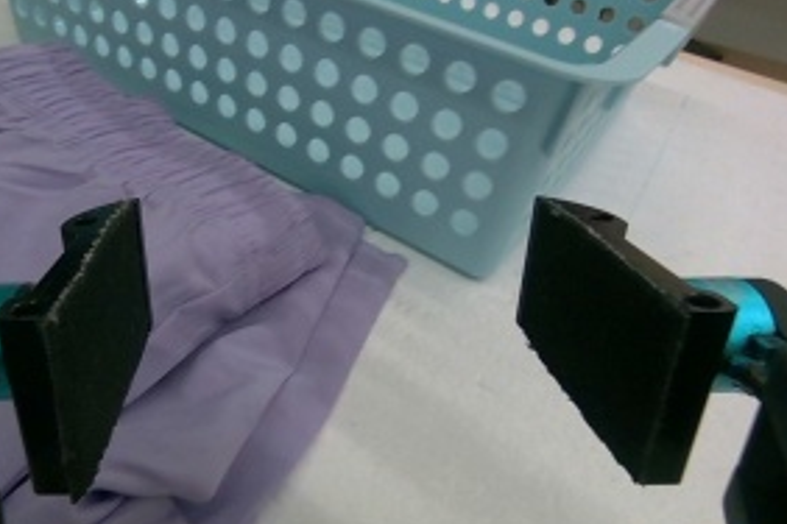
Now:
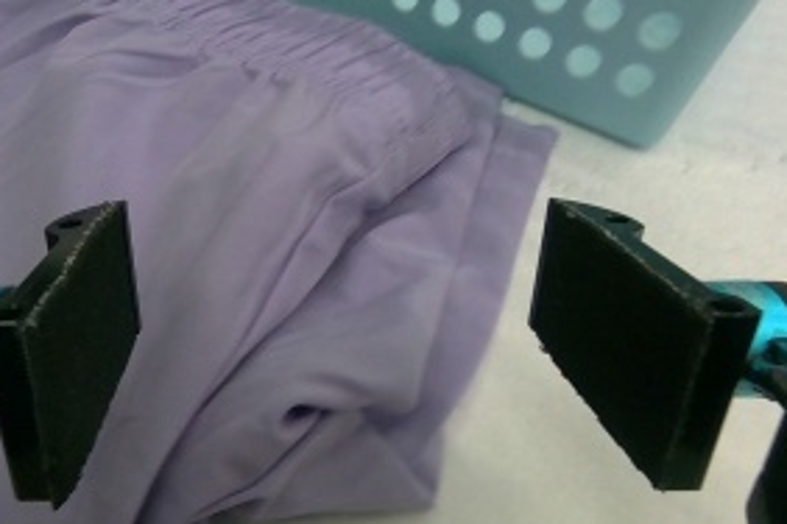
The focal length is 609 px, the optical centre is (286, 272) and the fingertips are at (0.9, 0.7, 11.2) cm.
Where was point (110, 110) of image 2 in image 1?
out of view
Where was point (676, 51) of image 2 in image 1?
[492, 203]
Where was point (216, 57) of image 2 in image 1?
[102, 175]
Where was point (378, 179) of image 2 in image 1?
[227, 293]
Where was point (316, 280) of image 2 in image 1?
[156, 379]
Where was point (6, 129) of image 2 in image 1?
out of view
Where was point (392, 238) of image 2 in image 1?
[238, 345]
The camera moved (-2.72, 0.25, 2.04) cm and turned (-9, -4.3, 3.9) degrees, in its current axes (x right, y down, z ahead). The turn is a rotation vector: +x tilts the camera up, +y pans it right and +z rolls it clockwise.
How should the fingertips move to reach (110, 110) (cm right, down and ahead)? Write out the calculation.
In image 1: out of view, so can't triangulate
Depth ~ 15.5 cm
Right of the camera = (x - centre x) * depth / focal length = (110 - 286) * 15.5 / 609 = -4.5 cm
Down from the camera = (y - centre y) * depth / focal length = (110 - 272) * 15.5 / 609 = -4.1 cm
Offset = (right, down, depth) - fingertips = (-4.5, -4.1, 15.5) - (0.9, 0.7, 11.2) = (-5.4, -4.8, 4.3) cm
Between the fingers? no
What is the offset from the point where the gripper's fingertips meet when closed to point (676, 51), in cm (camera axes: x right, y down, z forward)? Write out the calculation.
In image 1: (492, 203)
Lens distortion: small
Without the rotation = (492, 203) rotated by (9, 4.3, -3.9) degrees = (543, 83)
Shift in x = 543 - 676 = -133 px
Pixels from centre = 543 - 286 = 257 px
Depth = (focal length * move right - pixels from centre * move ahead) / shift = (609 * (-2.72) - 257 * 2.04) / (-133) = (-1656.48 - 524.28) / (-133) = -2180.76 / (-133) = 16.4 cm
Right of the camera = (x - centre x) * depth / focal length = (676 - 286) * 16.4 / 609 = 10.5 cm
Down from the camera = (y - centre y) * depth / focal length = (51 - 272) * 16.4 / 609 = -6.0 cm
Offset = (right, down, depth) - fingertips = (10.5, -6.0, 16.4) - (0.9, 0.7, 11.2) = (9.6, -6.7, 5.2) cm
Between the fingers? no
